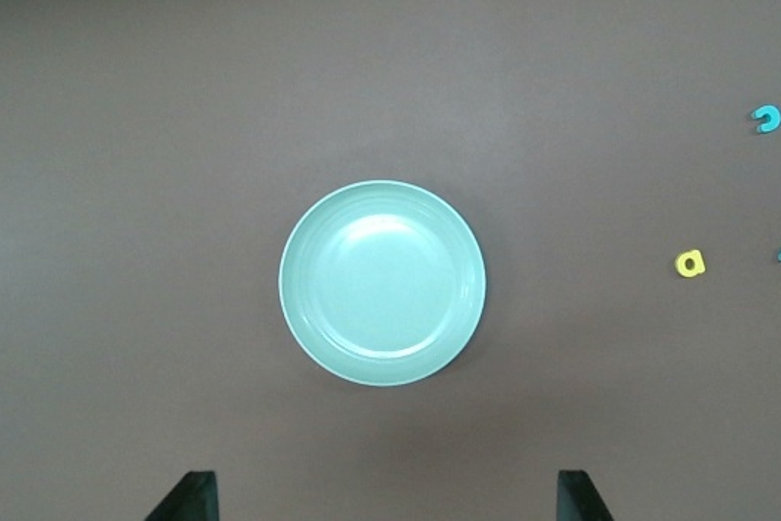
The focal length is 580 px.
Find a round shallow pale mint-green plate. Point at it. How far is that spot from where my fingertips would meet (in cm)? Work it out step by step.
Where the fingertips would meet: at (389, 483), depth ≈ 16.4 cm
Round shallow pale mint-green plate: at (383, 280), depth ≈ 56.8 cm
Ahead = object depth - fingertip depth = 56.8 - 16.4 = 40.4 cm
Right of the fingertips ≈ -3.1 cm
Down from the fingertips ≈ -4.7 cm
Distance = √(ahead² + right² + down²) = √(40.4² + (-3.1)² + (-4.7)²) = 40.8 cm
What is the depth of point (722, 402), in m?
0.571
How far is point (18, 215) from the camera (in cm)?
58.0
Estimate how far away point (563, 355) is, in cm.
57.4
